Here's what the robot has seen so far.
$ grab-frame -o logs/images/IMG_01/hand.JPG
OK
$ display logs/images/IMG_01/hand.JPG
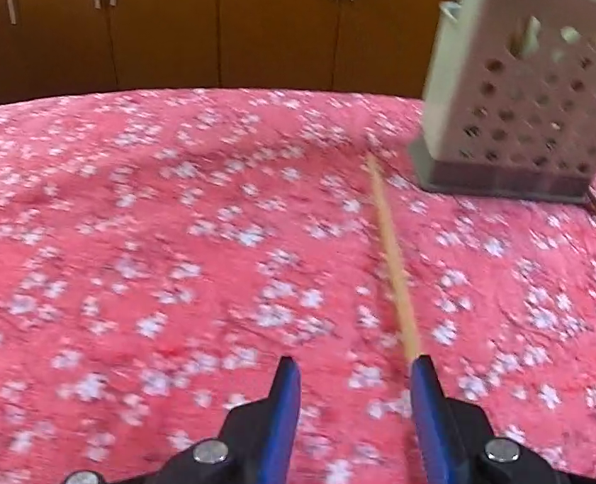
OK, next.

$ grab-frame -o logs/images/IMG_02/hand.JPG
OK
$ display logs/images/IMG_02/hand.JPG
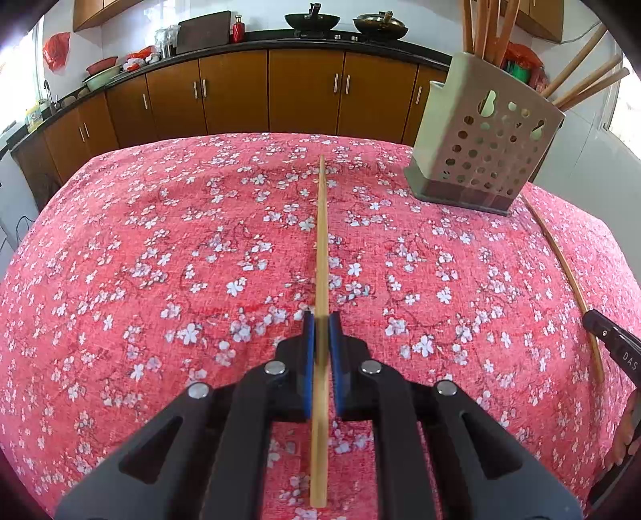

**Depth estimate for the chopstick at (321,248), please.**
14.7 cm

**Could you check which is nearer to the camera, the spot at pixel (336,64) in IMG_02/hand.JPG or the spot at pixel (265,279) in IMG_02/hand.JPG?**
the spot at pixel (265,279) in IMG_02/hand.JPG

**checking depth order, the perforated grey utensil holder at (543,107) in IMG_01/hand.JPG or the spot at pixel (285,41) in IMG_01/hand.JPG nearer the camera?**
the perforated grey utensil holder at (543,107) in IMG_01/hand.JPG

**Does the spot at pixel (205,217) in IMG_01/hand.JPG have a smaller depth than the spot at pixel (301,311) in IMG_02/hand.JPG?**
no

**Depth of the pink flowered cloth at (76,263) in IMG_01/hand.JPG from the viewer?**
20.6 cm

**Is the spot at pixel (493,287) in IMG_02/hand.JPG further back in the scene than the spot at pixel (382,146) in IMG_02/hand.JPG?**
no

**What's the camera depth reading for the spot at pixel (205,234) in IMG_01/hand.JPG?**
22.3 cm

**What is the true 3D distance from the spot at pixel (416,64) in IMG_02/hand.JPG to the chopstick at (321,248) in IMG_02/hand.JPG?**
131.5 cm

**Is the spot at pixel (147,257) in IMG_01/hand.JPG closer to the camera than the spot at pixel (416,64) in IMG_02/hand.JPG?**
yes

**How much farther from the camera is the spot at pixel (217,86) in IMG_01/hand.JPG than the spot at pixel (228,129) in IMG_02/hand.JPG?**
21.0 cm

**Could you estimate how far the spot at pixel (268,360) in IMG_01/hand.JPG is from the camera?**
17.3 cm

